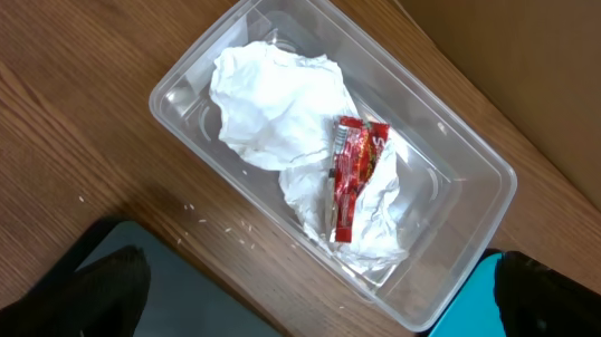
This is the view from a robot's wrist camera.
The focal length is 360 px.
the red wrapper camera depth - 15 inches
